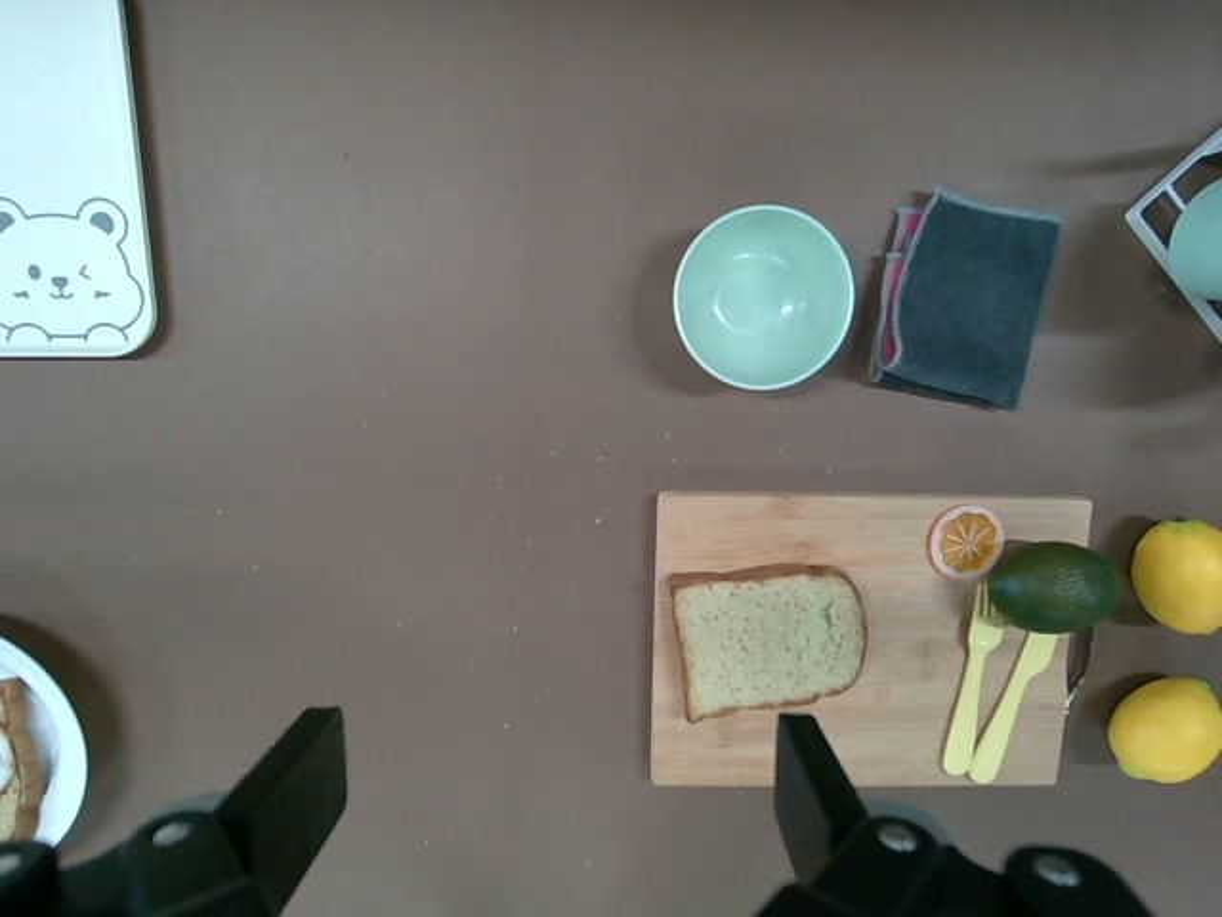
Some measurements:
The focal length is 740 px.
What gripper opening do I need for the orange slice? No need to be exact. Tell me briefly.
6 cm, roughly.

